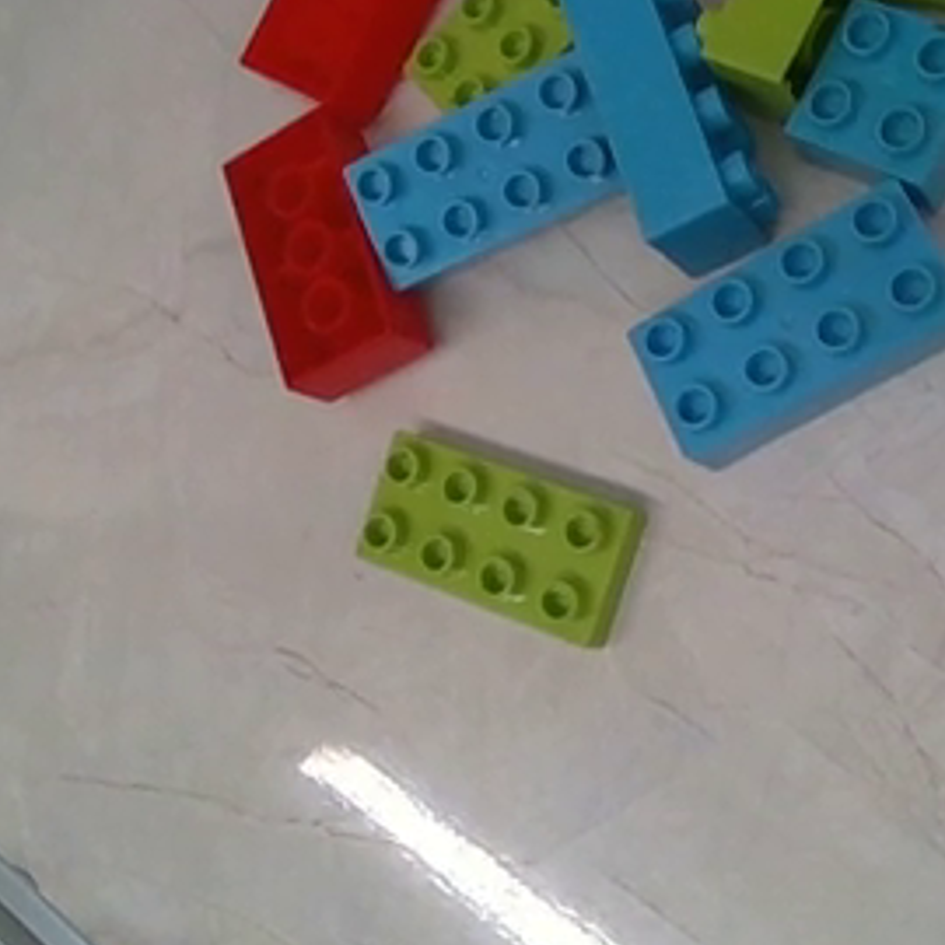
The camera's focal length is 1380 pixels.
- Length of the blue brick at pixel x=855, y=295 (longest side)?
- 6.3 cm
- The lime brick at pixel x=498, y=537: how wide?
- 3.2 cm
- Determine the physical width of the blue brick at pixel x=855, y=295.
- 3.4 cm
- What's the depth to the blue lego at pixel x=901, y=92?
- 27.4 cm
